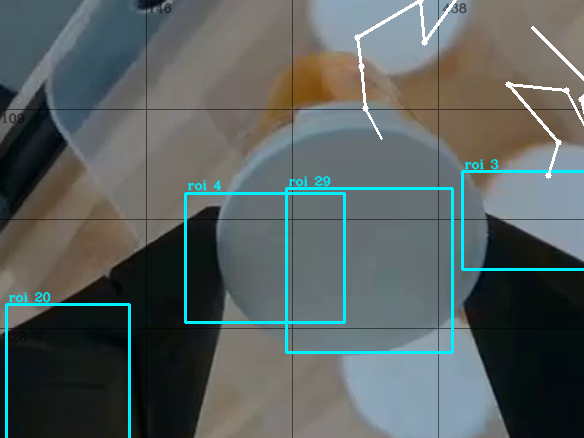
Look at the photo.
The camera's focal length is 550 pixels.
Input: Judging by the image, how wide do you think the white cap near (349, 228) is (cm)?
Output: About 4.2 cm
